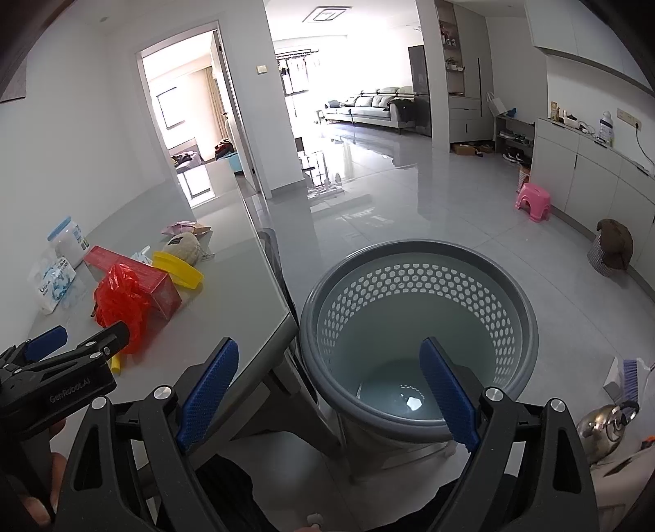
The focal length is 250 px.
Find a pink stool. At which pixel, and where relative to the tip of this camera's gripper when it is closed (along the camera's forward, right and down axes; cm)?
[532,201], offset (133.2, 164.2, -66.8)

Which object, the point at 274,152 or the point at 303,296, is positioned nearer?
the point at 303,296

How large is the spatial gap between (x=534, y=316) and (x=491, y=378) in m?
0.100

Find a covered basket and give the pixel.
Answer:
(612, 247)

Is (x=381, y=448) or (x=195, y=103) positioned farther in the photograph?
(x=195, y=103)

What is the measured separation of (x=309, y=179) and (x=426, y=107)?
2.606 metres

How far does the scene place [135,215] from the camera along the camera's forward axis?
2.272ft

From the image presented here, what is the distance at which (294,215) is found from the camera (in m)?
2.063

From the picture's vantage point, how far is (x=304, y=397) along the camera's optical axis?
32.0cm

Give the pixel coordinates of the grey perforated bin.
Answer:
[417, 339]

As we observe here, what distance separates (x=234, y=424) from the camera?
0.202 m

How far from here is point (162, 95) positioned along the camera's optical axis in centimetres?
360.7

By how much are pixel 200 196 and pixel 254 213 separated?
5.625ft

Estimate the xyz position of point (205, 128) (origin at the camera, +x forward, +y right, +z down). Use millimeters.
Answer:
(4491, -2817, -3442)

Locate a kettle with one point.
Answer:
[605, 426]

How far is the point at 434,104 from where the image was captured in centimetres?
263.0

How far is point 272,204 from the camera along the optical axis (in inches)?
90.90

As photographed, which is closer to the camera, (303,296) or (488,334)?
(488,334)

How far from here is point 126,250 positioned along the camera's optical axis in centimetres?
47.3

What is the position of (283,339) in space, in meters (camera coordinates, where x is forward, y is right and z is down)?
(0.240, -0.044, 0.059)

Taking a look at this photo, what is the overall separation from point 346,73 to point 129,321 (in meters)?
6.869
